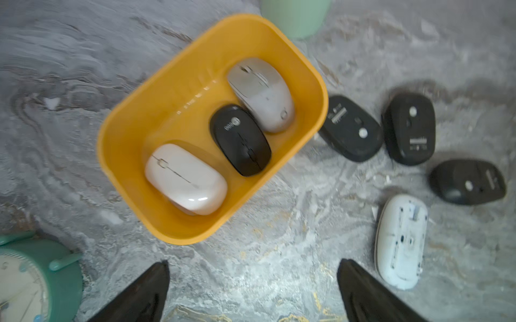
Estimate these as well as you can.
Suppose this photo were printed on window glass so it reads correctly from indoors. Seen from indoors, is the white mouse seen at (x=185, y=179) to the left or right of the green cup?
=> left
If something were placed exactly halfway between the clock and the green cup, would it appear to the left of the clock?
=> no
Suppose the image is mirrored so that its left and right trade places. Is the clock then on the right or left side?
=> right
Which direction, left or right, do you sweep the white mouse to get it closer to the gripper, as the camera sees it?
=> right
